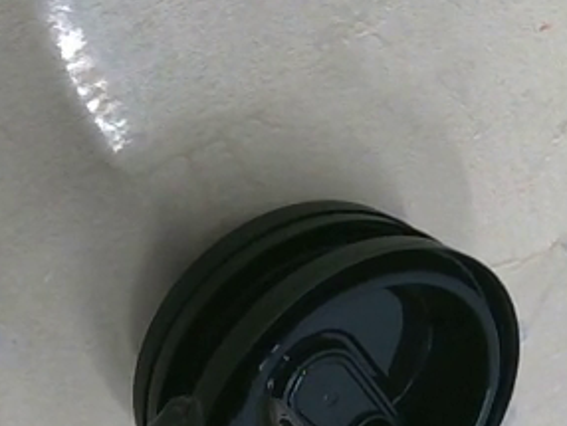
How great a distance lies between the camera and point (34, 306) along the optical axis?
0.182 metres

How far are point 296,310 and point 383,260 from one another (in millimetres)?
22

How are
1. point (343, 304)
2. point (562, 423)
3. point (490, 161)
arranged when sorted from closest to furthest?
1. point (343, 304)
2. point (490, 161)
3. point (562, 423)

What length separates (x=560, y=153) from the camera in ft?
0.756

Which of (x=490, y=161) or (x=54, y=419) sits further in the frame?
(x=490, y=161)

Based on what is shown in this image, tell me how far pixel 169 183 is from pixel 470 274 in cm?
7.3

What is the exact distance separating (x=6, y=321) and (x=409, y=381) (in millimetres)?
105

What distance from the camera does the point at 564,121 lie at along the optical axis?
226 millimetres

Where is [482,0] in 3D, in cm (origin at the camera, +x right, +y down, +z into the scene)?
(4.8, -5.0, 19.9)

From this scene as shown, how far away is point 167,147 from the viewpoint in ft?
0.590

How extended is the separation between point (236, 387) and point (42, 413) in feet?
0.218

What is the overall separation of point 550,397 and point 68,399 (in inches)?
6.89

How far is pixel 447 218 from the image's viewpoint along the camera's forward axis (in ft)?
0.734

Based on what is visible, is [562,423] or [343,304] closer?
[343,304]

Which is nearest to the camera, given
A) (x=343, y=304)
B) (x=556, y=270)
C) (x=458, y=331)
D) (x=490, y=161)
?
(x=343, y=304)

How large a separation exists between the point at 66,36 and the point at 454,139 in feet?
0.343

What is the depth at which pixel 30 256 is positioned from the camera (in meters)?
0.177

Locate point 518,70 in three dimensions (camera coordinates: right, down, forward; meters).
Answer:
(0.060, -0.036, 0.212)

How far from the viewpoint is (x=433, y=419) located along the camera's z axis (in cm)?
20.3

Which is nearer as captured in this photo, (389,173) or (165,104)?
(165,104)

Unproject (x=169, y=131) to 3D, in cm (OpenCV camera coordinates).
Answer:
(-2.6, -1.8, 17.9)

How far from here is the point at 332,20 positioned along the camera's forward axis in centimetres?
18.5

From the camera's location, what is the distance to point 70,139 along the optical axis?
0.558 feet
